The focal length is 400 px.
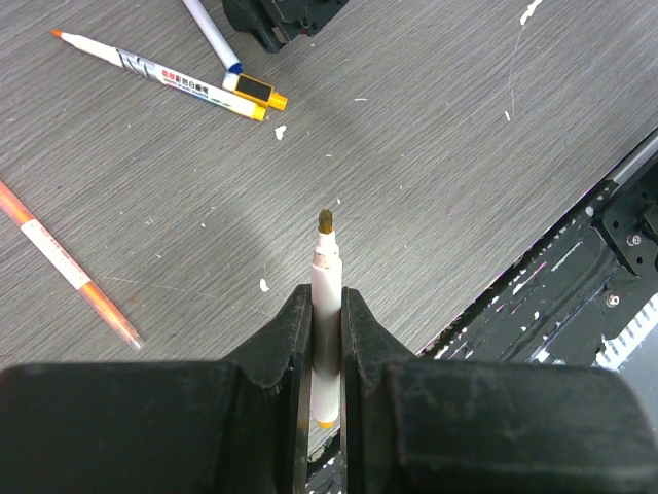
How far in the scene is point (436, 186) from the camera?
0.309m

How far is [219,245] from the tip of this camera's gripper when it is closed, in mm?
142

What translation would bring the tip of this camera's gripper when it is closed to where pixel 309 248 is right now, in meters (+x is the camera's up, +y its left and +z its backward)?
(0.017, 0.012, -0.136)

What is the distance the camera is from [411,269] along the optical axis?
30.4cm

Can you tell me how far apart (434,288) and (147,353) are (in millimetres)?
208

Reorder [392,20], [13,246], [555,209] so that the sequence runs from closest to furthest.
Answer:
[13,246], [392,20], [555,209]

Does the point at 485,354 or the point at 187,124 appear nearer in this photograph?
the point at 187,124

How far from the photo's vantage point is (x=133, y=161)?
257 mm

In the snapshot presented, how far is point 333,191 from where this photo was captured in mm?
289

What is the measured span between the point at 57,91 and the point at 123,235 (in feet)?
0.318

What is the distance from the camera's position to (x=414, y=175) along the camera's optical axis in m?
0.304

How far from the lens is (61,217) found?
0.812 feet

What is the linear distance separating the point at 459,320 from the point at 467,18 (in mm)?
239

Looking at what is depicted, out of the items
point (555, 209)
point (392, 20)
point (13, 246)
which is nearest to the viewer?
point (13, 246)

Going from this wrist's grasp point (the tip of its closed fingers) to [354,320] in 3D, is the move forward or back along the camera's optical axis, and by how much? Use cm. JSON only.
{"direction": "back", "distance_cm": 4.2}

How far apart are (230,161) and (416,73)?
15.6cm

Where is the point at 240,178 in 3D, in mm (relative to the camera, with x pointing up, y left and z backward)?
(48, 61, -274)

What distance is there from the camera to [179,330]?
26.4cm

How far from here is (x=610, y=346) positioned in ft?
1.128

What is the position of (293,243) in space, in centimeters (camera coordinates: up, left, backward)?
(0.4, 2.5, -28.2)

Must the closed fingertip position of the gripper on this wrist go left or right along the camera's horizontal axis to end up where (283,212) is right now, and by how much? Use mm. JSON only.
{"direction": "left", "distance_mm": 30}

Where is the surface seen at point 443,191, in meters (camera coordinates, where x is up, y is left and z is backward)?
(0.044, -0.088, -0.310)

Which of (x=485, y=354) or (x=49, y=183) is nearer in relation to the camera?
(x=49, y=183)

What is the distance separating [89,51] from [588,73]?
38.4cm

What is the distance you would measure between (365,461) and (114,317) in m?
0.231

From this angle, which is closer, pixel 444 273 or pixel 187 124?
pixel 187 124

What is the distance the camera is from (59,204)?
0.811ft
